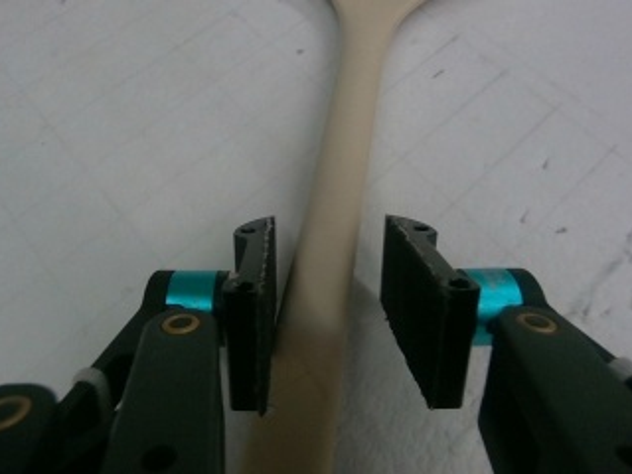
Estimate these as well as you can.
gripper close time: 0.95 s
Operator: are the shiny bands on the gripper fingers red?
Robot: No, they're teal.
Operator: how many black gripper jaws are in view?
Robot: Two.
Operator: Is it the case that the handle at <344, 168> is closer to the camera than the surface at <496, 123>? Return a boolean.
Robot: true
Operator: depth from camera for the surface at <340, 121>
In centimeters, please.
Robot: Around 11.6 cm.
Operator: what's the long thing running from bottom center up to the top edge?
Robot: It's a long, smooth beige handle that flares out at the top edge.
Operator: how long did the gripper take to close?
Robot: 0.95 s
